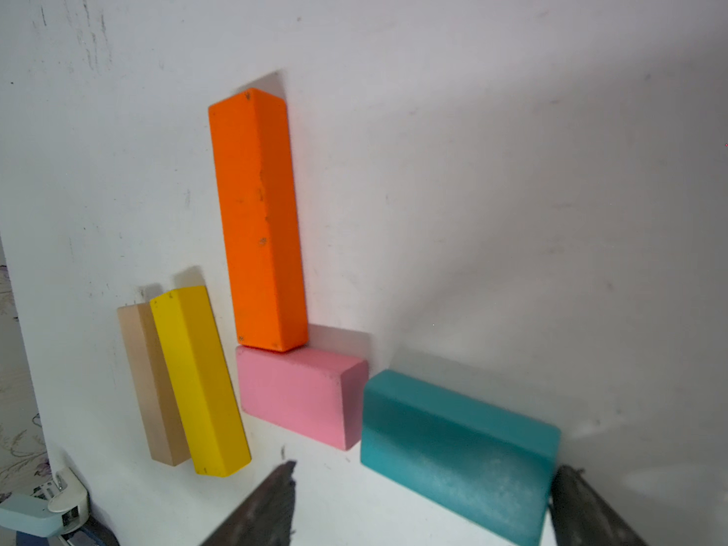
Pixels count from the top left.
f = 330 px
lateral correction for the short pink block at [298, 398]: 4.7 cm left
lateral correction for the short teal block at [459, 451]: 0.7 cm right
fingertip plane to the short pink block at [298, 398]: 3.1 cm
the short teal block at [459, 451] height off gripper centerline, wrist view: 1.2 cm up
